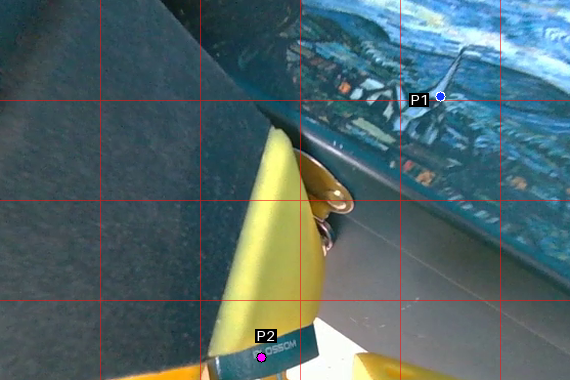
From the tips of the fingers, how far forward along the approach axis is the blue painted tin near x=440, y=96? Something like 1.8cm.
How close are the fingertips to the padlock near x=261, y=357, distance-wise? The fingertips are 1.7cm from the padlock near x=261, y=357.
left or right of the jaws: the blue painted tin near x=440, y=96 Hmm, right.
